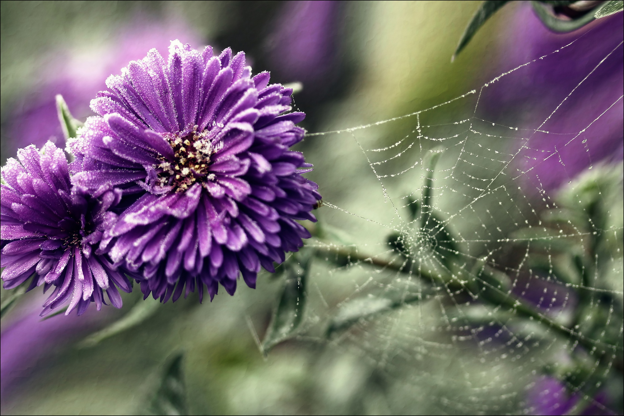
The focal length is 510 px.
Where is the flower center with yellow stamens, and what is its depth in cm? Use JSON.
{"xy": [188, 160], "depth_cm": 7.7}
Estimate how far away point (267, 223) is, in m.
0.07
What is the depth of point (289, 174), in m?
0.07
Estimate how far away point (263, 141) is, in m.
0.07
